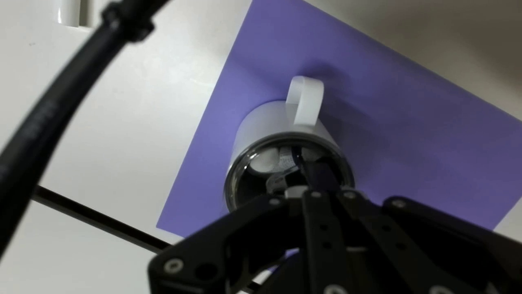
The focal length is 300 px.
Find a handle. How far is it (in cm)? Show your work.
Location: (307, 87)
Endpoints: (298, 124), (309, 78)
Span in the image = √((309 - 298)² + (124 - 78)²) = 47 px
Real span ≈ 3.2 cm
Depth = focal length · real span / span in the image = 300 · 3.2 / 47 = 20.4 cm
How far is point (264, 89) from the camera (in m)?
0.27
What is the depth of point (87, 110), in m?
0.27
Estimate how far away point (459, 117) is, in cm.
27.6
